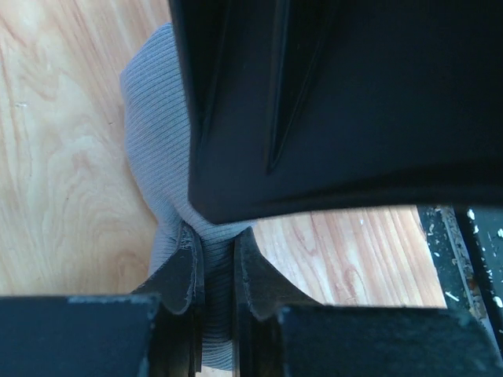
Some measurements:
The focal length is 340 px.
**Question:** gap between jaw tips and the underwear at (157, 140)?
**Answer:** Estimated at 5.0 centimetres.

